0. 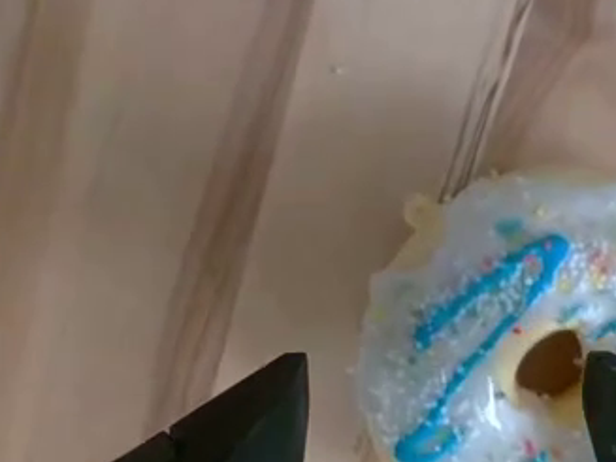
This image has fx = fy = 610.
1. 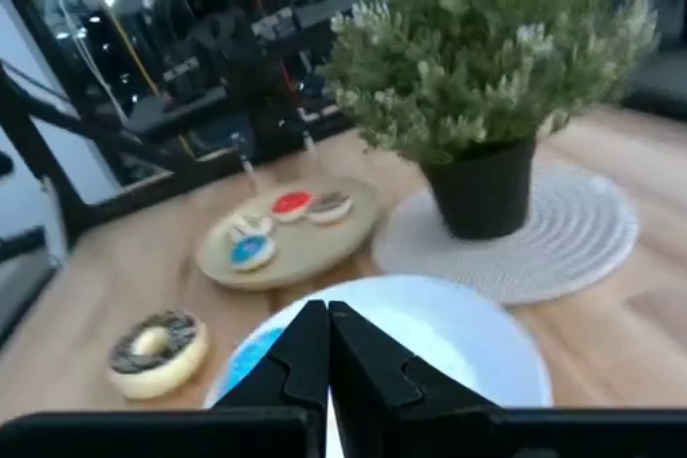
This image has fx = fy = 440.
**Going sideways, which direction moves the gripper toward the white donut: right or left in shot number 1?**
left

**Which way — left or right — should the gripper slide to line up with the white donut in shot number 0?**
right

